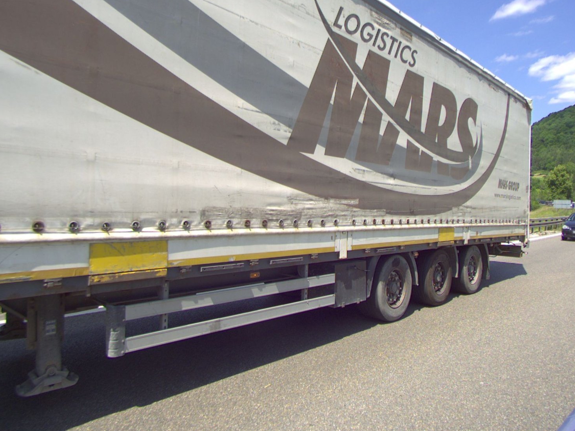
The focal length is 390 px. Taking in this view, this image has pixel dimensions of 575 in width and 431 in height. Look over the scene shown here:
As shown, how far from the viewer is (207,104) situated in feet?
10.2

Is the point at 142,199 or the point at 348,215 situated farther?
the point at 348,215

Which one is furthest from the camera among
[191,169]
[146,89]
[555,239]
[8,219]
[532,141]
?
[555,239]

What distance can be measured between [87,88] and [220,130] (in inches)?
40.6

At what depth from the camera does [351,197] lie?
442cm

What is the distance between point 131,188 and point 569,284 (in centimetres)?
849

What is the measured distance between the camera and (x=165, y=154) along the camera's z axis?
2904 mm

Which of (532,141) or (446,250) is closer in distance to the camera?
(446,250)

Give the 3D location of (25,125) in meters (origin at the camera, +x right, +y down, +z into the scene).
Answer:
(-1.57, -0.52, 2.29)

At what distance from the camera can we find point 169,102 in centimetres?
288

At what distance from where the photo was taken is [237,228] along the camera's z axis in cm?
333

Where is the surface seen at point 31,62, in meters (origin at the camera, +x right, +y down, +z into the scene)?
(-1.53, -0.88, 2.28)

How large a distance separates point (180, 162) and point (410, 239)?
3.55 meters

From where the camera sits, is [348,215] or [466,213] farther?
[466,213]

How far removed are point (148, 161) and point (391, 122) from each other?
3.29 meters

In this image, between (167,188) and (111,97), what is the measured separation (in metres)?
0.71

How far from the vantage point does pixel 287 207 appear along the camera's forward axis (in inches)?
147

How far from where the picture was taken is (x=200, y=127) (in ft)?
10.1

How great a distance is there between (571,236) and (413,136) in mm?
20623

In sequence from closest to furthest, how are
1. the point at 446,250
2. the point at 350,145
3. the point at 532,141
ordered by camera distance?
the point at 350,145 < the point at 446,250 < the point at 532,141

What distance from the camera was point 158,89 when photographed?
2.83 metres

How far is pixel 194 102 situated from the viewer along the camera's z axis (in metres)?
3.04

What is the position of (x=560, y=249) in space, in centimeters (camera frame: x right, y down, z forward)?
(988, 119, 1430)
